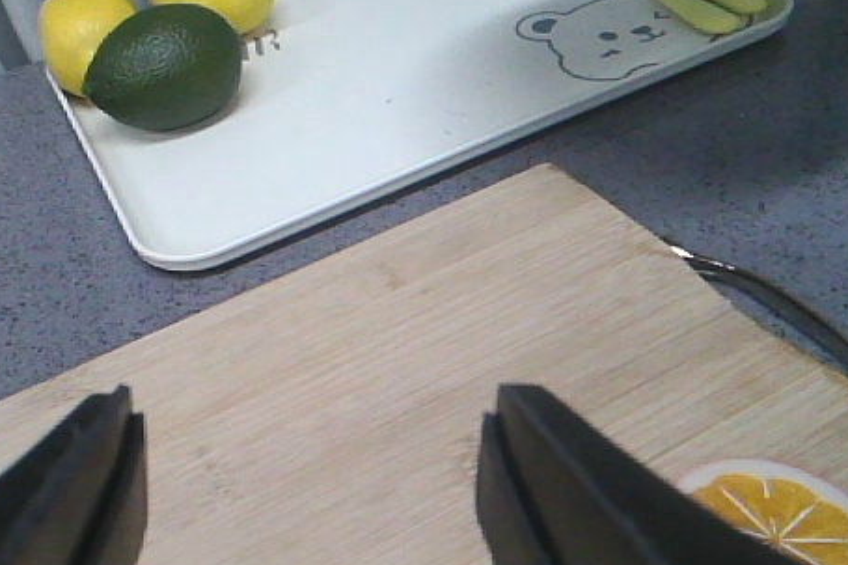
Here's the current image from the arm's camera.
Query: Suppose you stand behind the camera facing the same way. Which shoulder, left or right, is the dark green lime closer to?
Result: left
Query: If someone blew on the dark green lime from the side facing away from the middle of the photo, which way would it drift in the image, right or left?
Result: right
